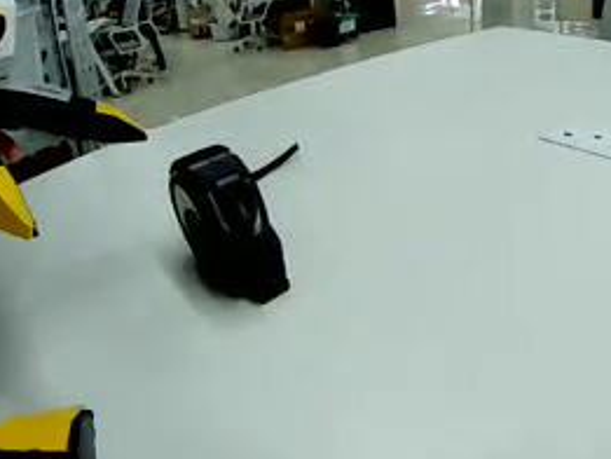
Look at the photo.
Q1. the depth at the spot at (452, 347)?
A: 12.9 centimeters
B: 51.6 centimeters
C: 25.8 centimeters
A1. C

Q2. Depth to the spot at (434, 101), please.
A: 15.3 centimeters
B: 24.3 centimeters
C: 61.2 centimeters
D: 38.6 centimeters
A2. C

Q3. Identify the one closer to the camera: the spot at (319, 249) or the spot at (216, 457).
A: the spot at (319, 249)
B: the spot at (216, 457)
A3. B

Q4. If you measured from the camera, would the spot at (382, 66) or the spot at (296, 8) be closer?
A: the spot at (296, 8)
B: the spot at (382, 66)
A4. B

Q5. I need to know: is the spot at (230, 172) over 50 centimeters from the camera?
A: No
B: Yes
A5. A

